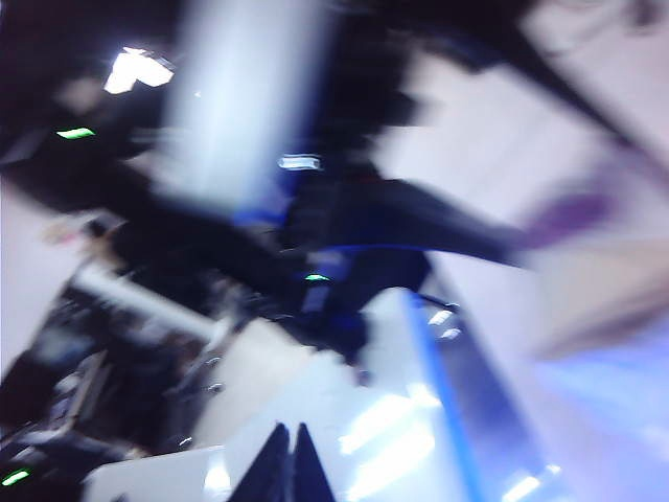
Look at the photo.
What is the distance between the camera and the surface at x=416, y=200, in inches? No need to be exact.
7 inches.
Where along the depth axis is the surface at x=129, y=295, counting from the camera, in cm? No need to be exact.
326 centimetres.
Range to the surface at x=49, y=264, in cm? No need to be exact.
313 centimetres.
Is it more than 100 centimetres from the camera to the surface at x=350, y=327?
No.
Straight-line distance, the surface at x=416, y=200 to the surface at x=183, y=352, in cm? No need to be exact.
350 centimetres.
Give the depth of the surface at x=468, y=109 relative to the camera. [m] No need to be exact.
0.68 metres.
